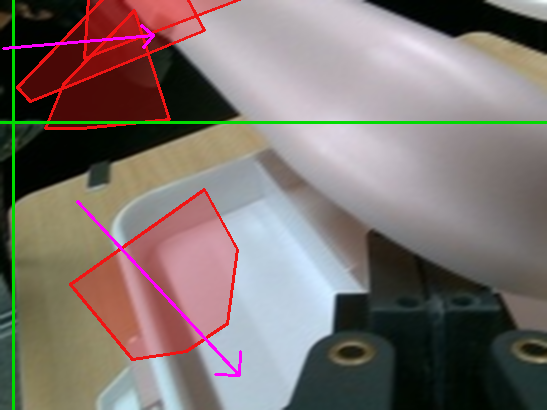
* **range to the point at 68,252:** 498 millimeters
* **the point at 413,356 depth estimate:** 76 millimeters
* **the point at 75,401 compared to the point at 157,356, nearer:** The point at 157,356
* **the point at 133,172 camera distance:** 586 millimeters
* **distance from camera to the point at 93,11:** 255 millimeters
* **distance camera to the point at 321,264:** 244 millimeters
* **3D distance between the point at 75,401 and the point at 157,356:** 199 millimeters
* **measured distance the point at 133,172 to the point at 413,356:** 538 millimeters
